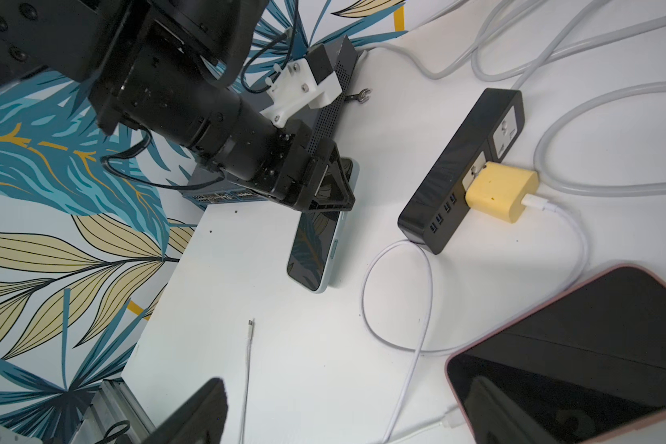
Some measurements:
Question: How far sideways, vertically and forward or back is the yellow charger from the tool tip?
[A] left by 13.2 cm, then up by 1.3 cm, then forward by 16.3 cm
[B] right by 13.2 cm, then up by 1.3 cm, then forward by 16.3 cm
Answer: [B]

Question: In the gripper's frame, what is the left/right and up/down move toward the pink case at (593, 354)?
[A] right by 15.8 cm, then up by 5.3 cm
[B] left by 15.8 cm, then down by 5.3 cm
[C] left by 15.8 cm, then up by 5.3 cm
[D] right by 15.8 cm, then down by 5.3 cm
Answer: [D]

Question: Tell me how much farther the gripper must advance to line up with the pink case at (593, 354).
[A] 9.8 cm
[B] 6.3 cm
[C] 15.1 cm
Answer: [B]

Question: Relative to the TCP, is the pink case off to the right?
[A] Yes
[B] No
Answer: [A]

